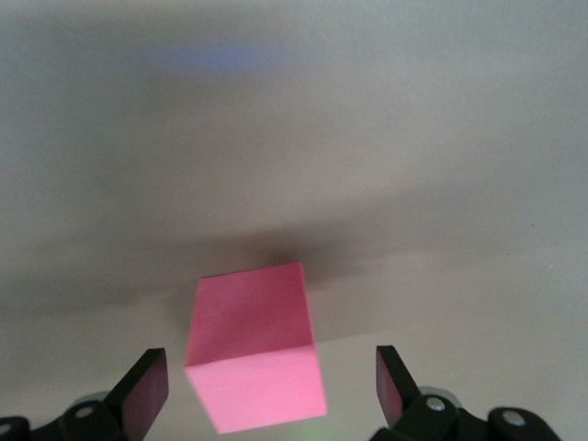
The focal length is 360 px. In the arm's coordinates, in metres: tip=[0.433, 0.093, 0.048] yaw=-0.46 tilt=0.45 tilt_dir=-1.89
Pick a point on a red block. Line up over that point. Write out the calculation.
Red block: at (253, 358)
Going straight down, the gripper lands at: (272, 351)
Gap right in the picture ~ -0.009 m
Gap up in the picture ~ 0.001 m
Picture right, in the arm's axes = (cos(yaw), sin(yaw)) = (cos(-0.46), sin(-0.46)) = (0.896, -0.444)
Picture up, in the arm's axes = (-sin(yaw), cos(yaw)) = (0.444, 0.896)
Move = gap right * picture right + gap up * picture up = -0.009 * (0.896, -0.444) + 0.001 * (0.444, 0.896) = (-0.008, 0.005) m
New position = tip + move = (0.433, 0.093) + (-0.008, 0.005) = (0.425, 0.098) m
Distance to move = sqrt((-0.008)**2 + 0.005**2) = 0.009 m
Lined up before moving (within 0.02 m)? 0.009 < 0.02, so yes
